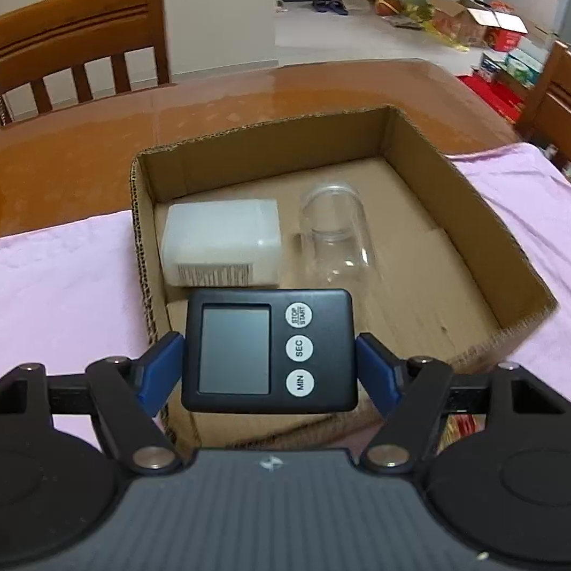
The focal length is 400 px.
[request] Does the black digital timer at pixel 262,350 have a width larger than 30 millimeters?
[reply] yes
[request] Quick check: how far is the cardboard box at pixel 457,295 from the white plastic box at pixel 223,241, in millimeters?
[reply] 191
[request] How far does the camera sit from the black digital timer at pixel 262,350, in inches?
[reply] 5.3
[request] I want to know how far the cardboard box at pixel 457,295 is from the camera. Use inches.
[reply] 11.7
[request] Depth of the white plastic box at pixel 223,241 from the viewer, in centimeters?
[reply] 27.5
